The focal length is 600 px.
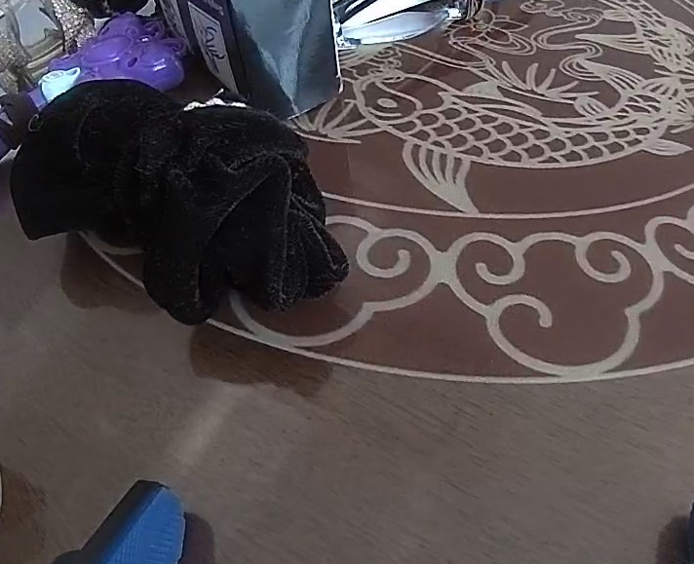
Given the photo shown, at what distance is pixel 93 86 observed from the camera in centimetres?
15.3

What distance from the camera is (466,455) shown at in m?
0.118

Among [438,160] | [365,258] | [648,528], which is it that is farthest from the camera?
[438,160]

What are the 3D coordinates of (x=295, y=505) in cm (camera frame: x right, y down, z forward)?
(-1.1, 4.5, 11.6)

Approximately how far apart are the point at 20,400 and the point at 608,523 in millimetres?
143

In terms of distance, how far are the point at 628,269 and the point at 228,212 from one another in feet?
0.327

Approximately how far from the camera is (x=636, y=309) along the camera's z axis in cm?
13.5

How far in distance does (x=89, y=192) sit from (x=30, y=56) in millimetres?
125

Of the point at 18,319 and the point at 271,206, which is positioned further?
the point at 18,319

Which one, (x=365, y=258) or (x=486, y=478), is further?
(x=365, y=258)

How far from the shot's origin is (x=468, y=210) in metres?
0.161

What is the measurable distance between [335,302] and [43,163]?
3.50 inches

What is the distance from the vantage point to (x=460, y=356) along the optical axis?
13.3 cm

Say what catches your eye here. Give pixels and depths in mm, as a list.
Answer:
- glossy fish-patterned table (520,407): 123 mm

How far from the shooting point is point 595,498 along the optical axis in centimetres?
10.8

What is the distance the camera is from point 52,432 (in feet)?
0.434

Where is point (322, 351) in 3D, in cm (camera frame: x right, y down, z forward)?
(-0.6, 1.6, 13.8)

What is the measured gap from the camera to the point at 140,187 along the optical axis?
0.426 feet
